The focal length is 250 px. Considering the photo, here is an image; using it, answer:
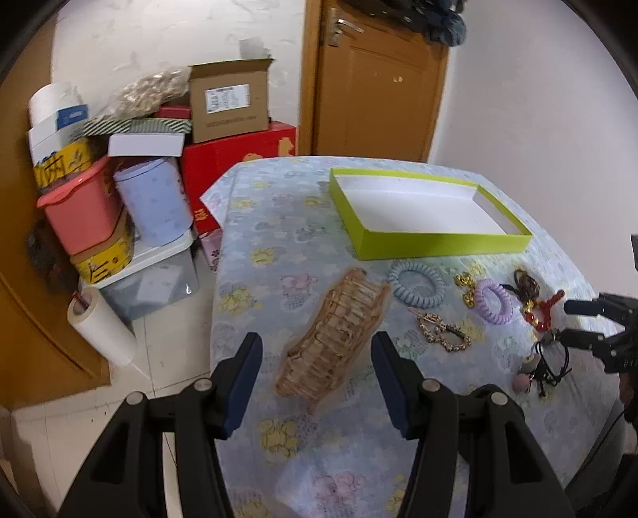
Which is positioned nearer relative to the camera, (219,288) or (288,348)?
(288,348)

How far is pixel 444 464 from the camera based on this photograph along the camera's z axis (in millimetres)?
41

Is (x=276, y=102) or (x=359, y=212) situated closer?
(x=359, y=212)

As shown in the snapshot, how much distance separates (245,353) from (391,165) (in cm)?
44.8

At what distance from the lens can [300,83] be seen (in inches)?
29.26

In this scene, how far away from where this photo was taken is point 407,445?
0.114 m

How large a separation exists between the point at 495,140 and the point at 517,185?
283mm

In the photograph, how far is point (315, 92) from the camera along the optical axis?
78.5 cm

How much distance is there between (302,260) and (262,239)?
0.169 feet

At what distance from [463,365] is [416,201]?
251 mm

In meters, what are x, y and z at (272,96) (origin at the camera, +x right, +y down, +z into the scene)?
(-0.160, -0.668, 0.738)

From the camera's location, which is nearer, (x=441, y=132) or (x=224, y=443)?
(x=224, y=443)

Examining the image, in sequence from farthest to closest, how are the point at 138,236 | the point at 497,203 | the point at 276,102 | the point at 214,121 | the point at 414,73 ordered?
the point at 414,73 > the point at 276,102 > the point at 138,236 > the point at 214,121 > the point at 497,203

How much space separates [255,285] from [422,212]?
0.792 ft

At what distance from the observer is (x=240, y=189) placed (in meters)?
0.320

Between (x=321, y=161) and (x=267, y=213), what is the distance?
0.199m

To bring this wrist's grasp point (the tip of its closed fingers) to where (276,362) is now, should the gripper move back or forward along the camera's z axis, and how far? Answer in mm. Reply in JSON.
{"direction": "forward", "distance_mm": 22}

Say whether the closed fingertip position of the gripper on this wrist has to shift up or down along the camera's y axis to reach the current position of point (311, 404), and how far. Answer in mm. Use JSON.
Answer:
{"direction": "down", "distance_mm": 44}

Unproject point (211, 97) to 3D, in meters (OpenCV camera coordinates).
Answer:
(-0.296, -0.501, 0.518)

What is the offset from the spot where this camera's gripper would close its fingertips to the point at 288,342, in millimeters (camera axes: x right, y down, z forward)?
(-18, 13, 33)

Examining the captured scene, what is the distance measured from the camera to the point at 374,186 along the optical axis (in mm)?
330

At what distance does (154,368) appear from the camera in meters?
0.596

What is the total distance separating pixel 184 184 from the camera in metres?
0.646

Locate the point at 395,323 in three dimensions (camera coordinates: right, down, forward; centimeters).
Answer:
(6.2, 3.9, 17.9)

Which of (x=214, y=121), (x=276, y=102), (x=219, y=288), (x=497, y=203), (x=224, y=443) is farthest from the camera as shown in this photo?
(x=276, y=102)

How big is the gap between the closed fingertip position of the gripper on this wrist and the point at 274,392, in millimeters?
47

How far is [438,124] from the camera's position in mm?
1185
